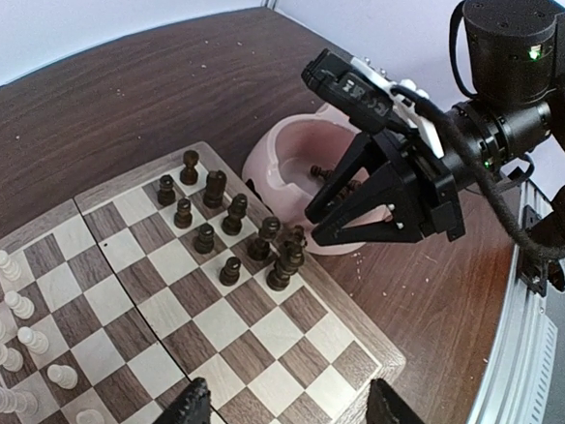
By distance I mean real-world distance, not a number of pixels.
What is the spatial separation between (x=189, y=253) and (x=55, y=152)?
0.204 metres

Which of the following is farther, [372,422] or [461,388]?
[461,388]

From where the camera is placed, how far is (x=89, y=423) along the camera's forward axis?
0.459 feet

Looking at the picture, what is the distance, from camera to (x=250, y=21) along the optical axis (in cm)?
59.8

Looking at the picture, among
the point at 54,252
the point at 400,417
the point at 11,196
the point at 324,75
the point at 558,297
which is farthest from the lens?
the point at 558,297

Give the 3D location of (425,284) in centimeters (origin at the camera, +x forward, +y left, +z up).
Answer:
(32.9, -15.7, -7.8)

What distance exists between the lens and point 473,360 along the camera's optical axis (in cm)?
28.6

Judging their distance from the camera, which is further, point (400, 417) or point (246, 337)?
point (246, 337)

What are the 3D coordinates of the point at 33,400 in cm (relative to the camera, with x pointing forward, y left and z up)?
(14.4, 16.4, -12.0)

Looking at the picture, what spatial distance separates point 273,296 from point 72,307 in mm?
154

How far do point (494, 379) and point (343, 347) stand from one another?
0.690 ft

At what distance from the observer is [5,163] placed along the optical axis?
0.264 m

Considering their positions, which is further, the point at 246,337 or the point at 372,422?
the point at 246,337

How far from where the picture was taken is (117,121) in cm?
34.0

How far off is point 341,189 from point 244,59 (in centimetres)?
35.8

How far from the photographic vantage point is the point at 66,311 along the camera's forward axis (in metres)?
0.191

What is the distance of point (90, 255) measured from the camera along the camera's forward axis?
220mm

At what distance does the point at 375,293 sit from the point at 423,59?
1.739ft

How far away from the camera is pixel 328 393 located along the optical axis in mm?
212

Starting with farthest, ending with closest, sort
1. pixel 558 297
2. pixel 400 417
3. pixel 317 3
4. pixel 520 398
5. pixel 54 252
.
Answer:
pixel 317 3, pixel 558 297, pixel 520 398, pixel 54 252, pixel 400 417

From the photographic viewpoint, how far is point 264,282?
0.828 feet

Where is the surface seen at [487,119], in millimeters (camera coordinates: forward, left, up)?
(187, -140, 65)

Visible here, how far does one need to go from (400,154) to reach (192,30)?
1.616ft
